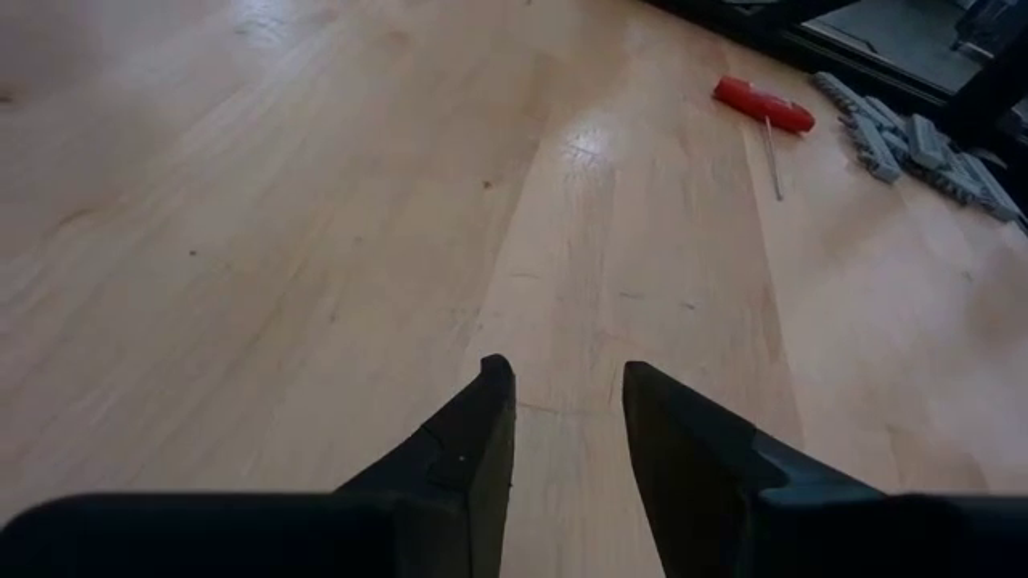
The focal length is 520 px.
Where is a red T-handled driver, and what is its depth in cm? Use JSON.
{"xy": [736, 93], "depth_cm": 37.3}
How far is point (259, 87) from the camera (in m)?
0.229
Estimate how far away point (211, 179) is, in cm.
18.7
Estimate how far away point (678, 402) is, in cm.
8.3
